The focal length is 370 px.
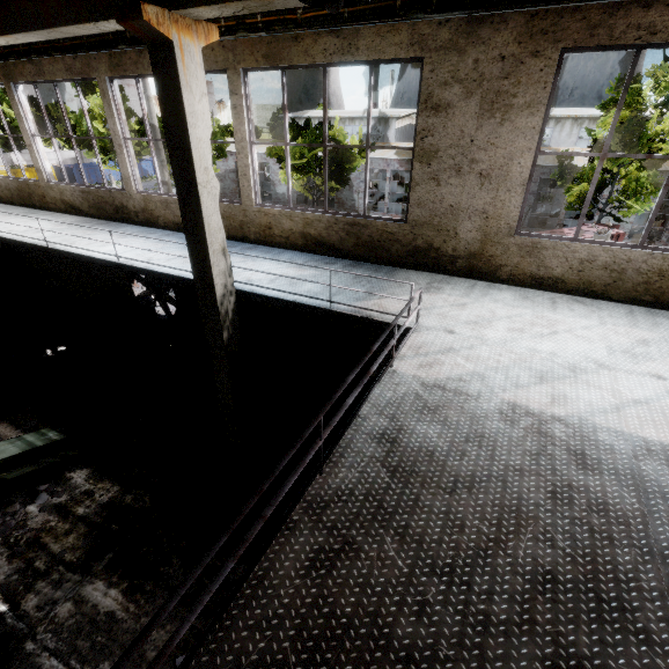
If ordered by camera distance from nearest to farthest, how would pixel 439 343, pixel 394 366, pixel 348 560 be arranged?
pixel 348 560 < pixel 394 366 < pixel 439 343

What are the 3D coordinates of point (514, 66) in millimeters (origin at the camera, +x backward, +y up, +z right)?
(-5712, 4028, 2717)

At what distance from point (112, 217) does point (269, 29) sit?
7.32 m

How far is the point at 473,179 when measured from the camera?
659 cm

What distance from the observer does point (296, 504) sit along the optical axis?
2774mm

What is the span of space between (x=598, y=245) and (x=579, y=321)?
143cm

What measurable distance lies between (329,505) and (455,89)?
6570mm

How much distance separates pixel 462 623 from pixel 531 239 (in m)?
6.18

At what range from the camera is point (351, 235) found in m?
8.09

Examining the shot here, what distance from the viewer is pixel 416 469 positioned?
3.22m

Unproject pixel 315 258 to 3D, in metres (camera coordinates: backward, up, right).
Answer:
(-8.43, 1.70, -0.42)

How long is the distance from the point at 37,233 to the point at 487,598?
42.0 ft

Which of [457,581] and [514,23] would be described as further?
[514,23]

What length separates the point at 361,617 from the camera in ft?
7.27

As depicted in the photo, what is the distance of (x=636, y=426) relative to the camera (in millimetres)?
3709

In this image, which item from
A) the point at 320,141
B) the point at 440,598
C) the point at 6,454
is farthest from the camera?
the point at 320,141

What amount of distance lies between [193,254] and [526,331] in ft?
17.5

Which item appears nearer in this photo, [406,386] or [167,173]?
[406,386]

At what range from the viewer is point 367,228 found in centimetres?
786

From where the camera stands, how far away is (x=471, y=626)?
7.14 ft

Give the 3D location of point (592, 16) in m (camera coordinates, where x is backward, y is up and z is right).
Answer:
(-5.14, 4.28, 3.48)

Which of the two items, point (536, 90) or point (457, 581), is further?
point (536, 90)

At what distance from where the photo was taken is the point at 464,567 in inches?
97.7
